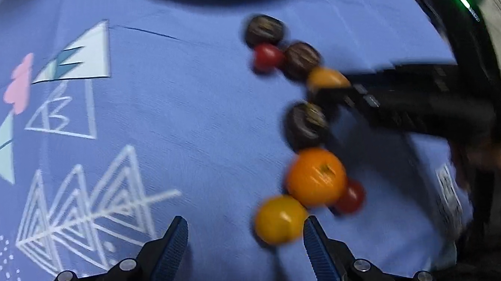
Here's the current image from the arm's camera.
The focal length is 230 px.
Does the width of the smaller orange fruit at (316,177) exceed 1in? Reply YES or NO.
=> YES.
